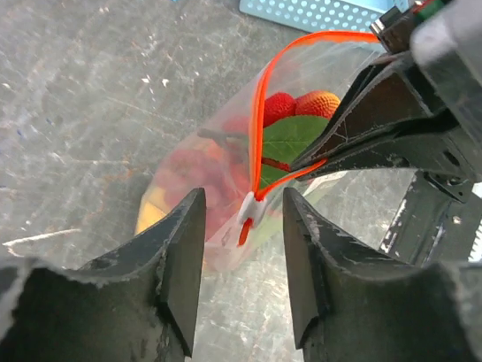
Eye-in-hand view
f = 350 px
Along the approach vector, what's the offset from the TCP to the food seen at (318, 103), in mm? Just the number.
97

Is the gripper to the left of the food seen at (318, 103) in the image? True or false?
true

